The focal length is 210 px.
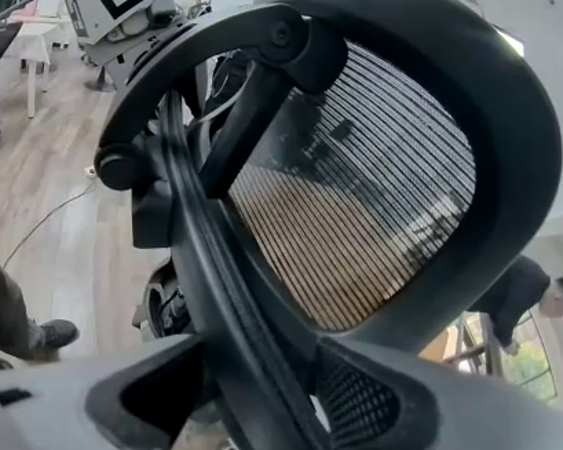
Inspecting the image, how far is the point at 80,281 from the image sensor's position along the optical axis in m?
0.721

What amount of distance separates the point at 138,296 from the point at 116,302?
0.117m

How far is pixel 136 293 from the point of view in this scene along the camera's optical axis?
889mm

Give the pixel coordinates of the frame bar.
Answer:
(231, 302)

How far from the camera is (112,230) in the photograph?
996mm

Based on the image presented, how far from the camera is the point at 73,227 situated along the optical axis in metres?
0.835

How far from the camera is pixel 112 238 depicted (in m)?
0.970

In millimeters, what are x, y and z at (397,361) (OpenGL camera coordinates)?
(40, -45, -58)

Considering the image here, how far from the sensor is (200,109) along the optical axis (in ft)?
0.793

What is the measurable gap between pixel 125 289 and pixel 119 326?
7.77 inches

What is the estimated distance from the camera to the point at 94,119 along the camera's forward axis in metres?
1.428

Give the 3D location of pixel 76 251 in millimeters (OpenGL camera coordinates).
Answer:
(-1065, -122, -783)

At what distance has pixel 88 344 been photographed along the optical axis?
596 millimetres
